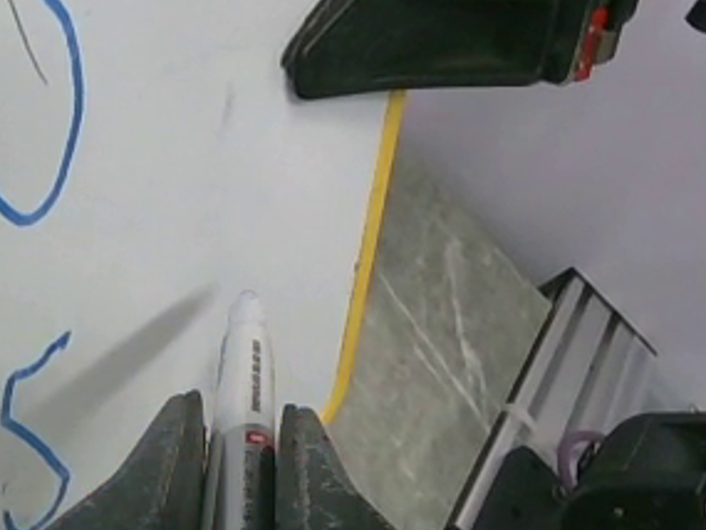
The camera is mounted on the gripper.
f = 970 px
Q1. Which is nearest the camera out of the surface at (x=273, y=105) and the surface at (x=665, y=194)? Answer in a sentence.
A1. From the camera's viewpoint, the closer of the surface at (x=273, y=105) and the surface at (x=665, y=194) is the surface at (x=273, y=105).

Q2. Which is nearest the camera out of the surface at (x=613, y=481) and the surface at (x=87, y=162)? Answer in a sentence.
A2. From the camera's viewpoint, the closer of the surface at (x=613, y=481) and the surface at (x=87, y=162) is the surface at (x=87, y=162).

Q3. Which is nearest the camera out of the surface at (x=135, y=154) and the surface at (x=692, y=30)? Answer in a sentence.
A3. From the camera's viewpoint, the closer of the surface at (x=135, y=154) and the surface at (x=692, y=30) is the surface at (x=135, y=154).

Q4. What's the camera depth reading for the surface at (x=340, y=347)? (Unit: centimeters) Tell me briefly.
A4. The depth of the surface at (x=340, y=347) is 30.4 cm.

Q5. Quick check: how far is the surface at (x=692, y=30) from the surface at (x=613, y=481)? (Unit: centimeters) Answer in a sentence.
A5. As the crow flies, the surface at (x=692, y=30) to the surface at (x=613, y=481) is 32.1 cm.

